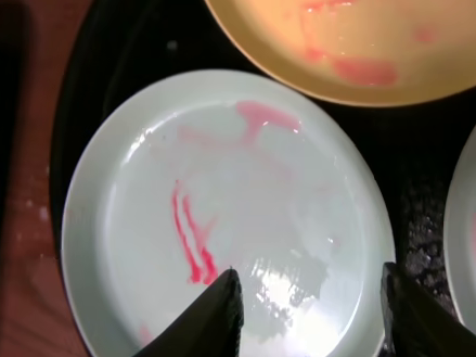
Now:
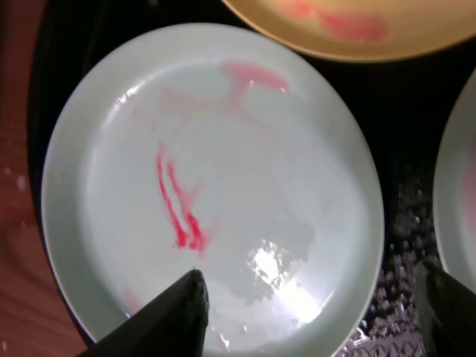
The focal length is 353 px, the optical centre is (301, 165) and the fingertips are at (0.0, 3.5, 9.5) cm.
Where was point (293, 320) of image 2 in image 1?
out of view
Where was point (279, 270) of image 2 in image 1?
[292, 308]
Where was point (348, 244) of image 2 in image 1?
[360, 282]
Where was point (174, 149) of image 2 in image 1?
[189, 186]
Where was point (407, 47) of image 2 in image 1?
[417, 93]
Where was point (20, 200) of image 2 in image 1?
[39, 231]
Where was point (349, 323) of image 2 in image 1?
out of view
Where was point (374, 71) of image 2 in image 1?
[385, 117]
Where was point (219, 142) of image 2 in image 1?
[234, 180]
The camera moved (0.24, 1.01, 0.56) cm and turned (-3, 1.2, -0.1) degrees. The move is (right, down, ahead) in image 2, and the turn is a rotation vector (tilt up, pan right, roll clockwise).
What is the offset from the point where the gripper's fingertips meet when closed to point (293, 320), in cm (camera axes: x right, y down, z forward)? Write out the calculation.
Match in image 1: out of view, so can't triangulate
Depth ≈ 17.9 cm
Right of the camera = (x - centre x) * depth / focal length = (293 - 301) * 17.9 / 353 = -0.4 cm
Down from the camera = (y - centre y) * depth / focal length = (320 - 165) * 17.9 / 353 = 7.9 cm
Offset = (right, down, depth) - fingertips = (-0.4, 7.9, 17.9) - (0.0, 3.5, 9.5) = (-0.4, 4.4, 8.4) cm
Between the fingers? no
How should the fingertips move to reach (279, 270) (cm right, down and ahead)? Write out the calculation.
Match in image 1: (292, 308)
Lens distortion: small
Without the rotation = (292, 308) rotated by (3, -1.2, 0.1) degrees = (285, 287)
Disparity in y = 287 - 270 = 17 px
Pixels from centre = 287 - 165 = 122 px
Depth = (focal length * move down - pixels from centre * move ahead) / disparity = (353 * 1.01 - 122 * 0.56) / 17 = (356.53 - 68.32) / 17 = 288.21 / 17 = 17.0 cm
Right of the camera = (x - centre x) * depth / focal length = (279 - 301) * 17.0 / 353 = -1.1 cm
Down from the camera = (y - centre y) * depth / focal length = (270 - 165) * 17.0 / 353 = 5.1 cm
Offset = (right, down, depth) - fingertips = (-1.1, 5.1, 17.0) - (0.0, 3.5, 9.5) = (-1.1, 1.6, 7.5) cm
Between the fingers? no
